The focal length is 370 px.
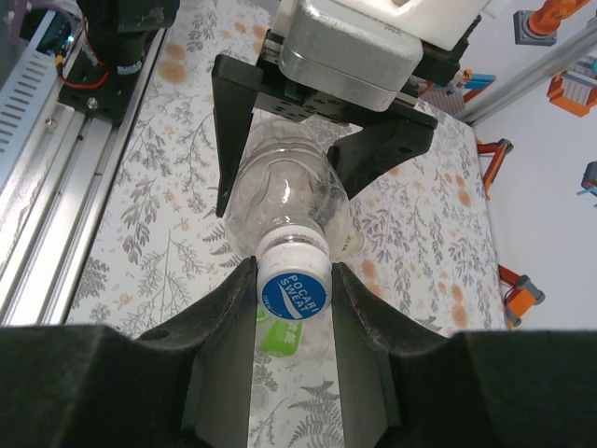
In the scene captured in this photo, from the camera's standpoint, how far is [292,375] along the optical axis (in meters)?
0.45

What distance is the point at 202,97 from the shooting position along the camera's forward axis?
1.738 feet

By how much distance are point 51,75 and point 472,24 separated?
0.49 metres

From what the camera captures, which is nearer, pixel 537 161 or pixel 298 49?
pixel 298 49

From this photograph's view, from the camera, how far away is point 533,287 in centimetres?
71.3

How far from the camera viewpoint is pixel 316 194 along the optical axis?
17.0cm

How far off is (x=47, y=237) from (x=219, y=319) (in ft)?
1.22

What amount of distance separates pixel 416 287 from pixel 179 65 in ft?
1.66

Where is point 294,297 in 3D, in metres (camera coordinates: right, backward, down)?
(-0.002, -0.138, 0.028)

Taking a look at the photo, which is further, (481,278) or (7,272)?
(481,278)

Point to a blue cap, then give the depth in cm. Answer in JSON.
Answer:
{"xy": [294, 289], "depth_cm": 13.6}

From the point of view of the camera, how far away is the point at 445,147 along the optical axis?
811mm

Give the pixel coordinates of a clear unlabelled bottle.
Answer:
(280,201)

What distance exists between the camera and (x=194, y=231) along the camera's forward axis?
45.2 centimetres

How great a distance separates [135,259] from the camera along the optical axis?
0.41 metres

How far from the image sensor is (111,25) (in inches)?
15.07

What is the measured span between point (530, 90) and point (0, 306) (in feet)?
3.34

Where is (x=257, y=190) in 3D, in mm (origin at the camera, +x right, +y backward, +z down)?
(-20, -177, -15)

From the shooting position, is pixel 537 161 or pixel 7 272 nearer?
pixel 7 272
